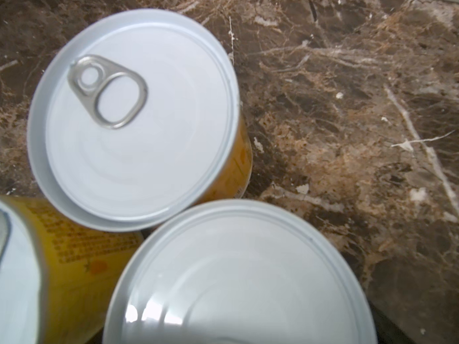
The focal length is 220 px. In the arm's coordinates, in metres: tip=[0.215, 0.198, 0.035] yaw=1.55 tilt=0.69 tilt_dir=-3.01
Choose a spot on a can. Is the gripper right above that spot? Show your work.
Can: at (239, 299)
Going straight down, the gripper lands at: (246, 306)
Offset right in the image ≈ 0.002 m
Offset up in the image ≈ 0.011 m
Image right, in the arm's axes = (cos(yaw), sin(yaw)) = (cos(1.55), sin(1.55)) = (0.021, 1.000)
Image up, in the arm's axes = (-sin(yaw), cos(yaw)) = (-1.000, 0.021)
Move = offset right * image right + offset up * image up = 0.002 * (0.021, 1.000) + 0.011 * (-1.000, 0.021) = (-0.011, 0.002) m
New position = tip + move = (0.215, 0.198) + (-0.011, 0.002) = (0.204, 0.200) m
Length of the move = sqrt((-0.011)^2 + 0.002^2) = 0.011 m
Lined up (within 0.02 m)? 0.011 < 0.02, so yes
